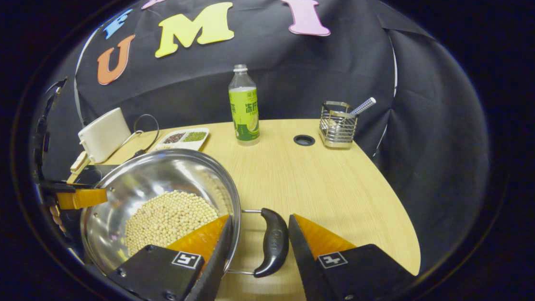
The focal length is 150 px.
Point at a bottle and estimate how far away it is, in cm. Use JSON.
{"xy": [241, 89], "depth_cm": 29.1}
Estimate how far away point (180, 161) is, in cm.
21.7
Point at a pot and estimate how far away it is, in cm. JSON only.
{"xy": [171, 169], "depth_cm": 22.0}
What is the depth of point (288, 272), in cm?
12.5
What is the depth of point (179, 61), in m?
0.44
